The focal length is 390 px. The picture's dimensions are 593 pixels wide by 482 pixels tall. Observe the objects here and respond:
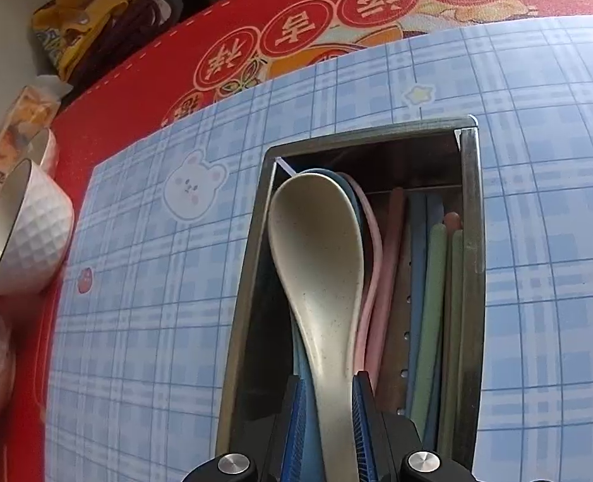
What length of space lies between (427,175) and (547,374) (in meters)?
0.098

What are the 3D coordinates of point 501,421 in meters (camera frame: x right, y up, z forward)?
(0.078, -0.067, 0.123)

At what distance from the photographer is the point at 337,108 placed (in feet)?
0.751

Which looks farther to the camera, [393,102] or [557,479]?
[393,102]

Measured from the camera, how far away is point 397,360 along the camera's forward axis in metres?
0.152

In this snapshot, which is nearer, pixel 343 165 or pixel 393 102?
pixel 343 165

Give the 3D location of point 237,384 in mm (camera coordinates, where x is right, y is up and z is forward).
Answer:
(-23, -54, 142)

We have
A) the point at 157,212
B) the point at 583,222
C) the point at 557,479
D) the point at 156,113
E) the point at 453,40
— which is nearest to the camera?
the point at 557,479

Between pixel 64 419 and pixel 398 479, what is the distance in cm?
30.9

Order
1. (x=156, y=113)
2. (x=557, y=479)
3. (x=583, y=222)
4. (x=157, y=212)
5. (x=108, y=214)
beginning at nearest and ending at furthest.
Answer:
1. (x=557, y=479)
2. (x=583, y=222)
3. (x=157, y=212)
4. (x=108, y=214)
5. (x=156, y=113)

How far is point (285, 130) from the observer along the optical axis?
243 millimetres

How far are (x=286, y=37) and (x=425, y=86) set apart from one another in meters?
0.146

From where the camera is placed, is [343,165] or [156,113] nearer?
[343,165]

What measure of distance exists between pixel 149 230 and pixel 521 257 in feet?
0.800

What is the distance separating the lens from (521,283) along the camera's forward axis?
5.48 inches

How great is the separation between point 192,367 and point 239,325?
0.250 feet

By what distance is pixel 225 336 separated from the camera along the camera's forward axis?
204mm

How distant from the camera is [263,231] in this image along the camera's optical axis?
16.5cm

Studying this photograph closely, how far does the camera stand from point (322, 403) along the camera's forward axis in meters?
0.112

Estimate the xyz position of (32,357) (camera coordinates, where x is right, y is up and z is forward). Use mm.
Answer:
(-280, -109, 327)

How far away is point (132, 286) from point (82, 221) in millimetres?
142

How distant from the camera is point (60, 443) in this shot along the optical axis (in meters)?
0.256

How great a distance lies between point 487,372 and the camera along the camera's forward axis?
0.436 ft
